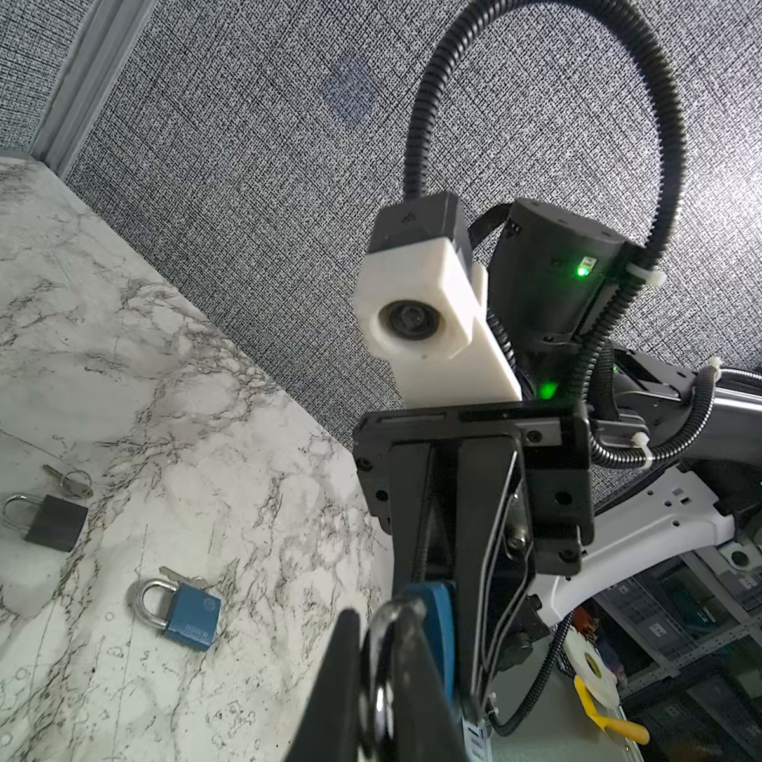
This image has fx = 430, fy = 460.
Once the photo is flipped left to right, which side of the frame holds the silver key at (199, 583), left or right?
Right
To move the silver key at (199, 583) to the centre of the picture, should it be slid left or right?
Right
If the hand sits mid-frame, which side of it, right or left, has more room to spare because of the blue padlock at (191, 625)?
Right
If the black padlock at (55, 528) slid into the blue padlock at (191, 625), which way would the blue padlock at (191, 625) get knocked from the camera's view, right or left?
Right
